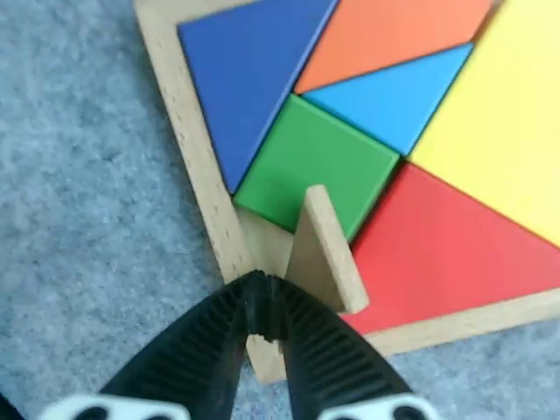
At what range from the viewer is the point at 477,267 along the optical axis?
11.6 cm

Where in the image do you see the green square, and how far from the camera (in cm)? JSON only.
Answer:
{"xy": [314, 161], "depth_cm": 11.0}

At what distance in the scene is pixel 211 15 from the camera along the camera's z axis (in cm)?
10.4

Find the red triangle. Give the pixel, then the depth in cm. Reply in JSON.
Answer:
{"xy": [446, 255], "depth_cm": 11.5}

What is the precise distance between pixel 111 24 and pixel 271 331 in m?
0.098

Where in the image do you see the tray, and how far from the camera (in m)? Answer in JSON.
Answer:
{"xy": [200, 171], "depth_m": 0.113}

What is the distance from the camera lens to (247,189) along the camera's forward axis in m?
0.112

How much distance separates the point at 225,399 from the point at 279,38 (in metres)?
0.090

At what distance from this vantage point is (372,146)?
0.355 ft

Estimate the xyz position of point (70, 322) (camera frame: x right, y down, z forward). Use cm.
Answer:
(-7.3, 3.7, 13.2)

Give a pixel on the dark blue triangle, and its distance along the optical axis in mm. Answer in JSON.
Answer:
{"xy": [245, 70], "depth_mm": 106}

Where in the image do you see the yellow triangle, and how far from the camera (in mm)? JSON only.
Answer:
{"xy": [508, 122], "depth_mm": 107}

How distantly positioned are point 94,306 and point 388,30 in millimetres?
123

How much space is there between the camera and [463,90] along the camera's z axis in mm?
106

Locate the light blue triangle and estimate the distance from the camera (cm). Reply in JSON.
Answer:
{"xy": [395, 95], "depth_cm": 10.6}

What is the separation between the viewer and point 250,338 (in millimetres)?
124

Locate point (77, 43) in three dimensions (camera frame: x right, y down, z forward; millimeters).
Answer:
(-61, -48, 114)

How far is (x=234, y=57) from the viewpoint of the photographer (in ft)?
0.346

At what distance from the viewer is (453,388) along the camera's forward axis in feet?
0.443

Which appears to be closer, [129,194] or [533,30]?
[533,30]

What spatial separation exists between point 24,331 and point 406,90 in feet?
0.469
